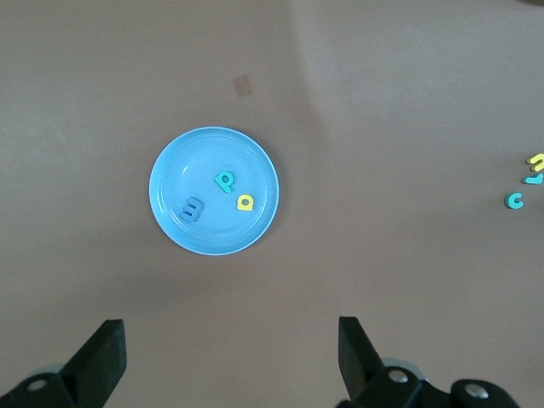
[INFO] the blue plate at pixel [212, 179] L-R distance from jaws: 5.9 cm left
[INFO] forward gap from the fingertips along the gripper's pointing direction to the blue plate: 40.8 cm
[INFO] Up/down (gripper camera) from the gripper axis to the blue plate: up
